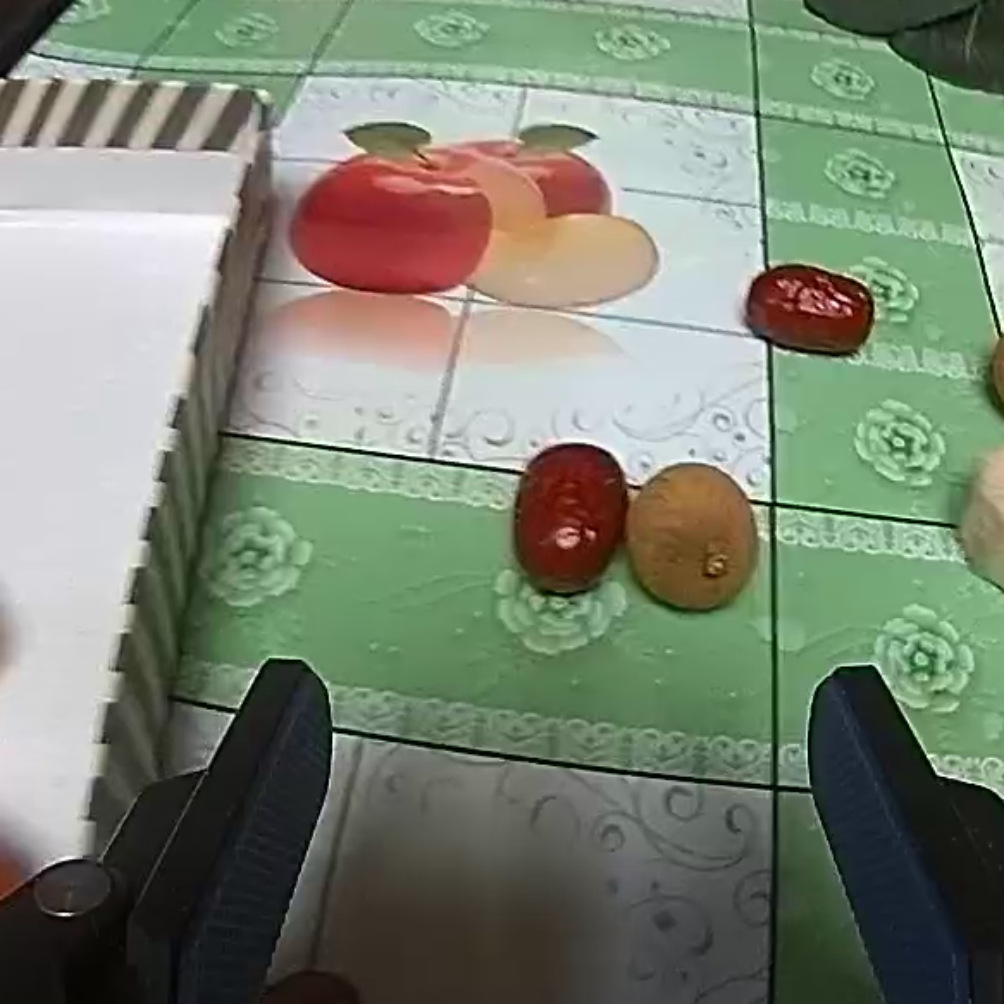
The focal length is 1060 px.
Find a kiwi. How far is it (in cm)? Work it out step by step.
Pixel: (687, 519)
Edge pixels: (691, 464), (691, 610)
Span in pixels = 610 - 464 = 146 px
Physical span ~ 2.5 cm
Distance = focal length * physical span / span in pixels = 1060 * 2.5 / 146 = 18.2 cm
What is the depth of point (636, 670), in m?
0.180
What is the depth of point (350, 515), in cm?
19.9
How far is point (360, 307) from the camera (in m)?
0.237
